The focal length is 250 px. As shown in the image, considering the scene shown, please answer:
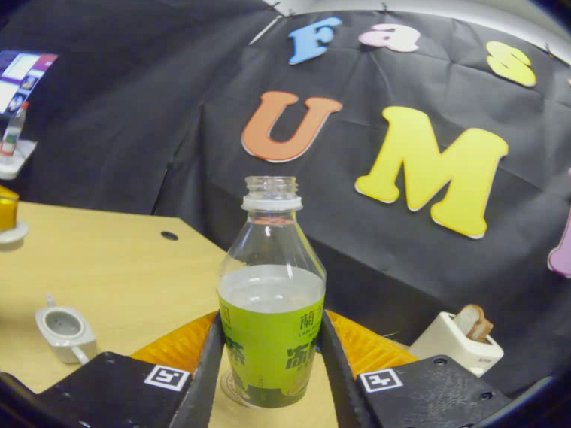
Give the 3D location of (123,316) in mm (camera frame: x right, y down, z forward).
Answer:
(-249, 184, 280)

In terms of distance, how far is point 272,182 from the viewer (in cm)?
11.7

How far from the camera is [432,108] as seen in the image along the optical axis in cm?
55.2

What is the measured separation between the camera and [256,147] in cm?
83.5

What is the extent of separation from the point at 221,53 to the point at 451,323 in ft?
5.048

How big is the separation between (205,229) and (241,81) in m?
0.823

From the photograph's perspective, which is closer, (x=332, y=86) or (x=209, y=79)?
(x=332, y=86)

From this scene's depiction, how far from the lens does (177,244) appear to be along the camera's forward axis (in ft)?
2.185

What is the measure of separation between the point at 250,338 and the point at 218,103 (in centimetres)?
117.7

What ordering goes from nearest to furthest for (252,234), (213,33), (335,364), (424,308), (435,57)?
(335,364) < (252,234) < (424,308) < (435,57) < (213,33)

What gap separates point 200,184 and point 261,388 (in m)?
0.921

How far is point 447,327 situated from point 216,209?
81.6cm

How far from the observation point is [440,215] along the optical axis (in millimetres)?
497

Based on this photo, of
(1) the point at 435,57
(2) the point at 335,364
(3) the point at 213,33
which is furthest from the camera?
(3) the point at 213,33

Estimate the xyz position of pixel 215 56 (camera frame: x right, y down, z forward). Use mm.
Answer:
(-362, -946, 972)

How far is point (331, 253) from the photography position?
61.2cm

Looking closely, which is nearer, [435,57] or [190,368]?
[190,368]

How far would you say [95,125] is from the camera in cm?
68.2

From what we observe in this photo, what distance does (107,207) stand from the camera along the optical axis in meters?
0.858

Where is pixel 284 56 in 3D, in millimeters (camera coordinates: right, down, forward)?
(4, -865, 937)

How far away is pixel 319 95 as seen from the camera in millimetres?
773

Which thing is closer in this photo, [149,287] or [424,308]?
[149,287]

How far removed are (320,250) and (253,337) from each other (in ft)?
1.761
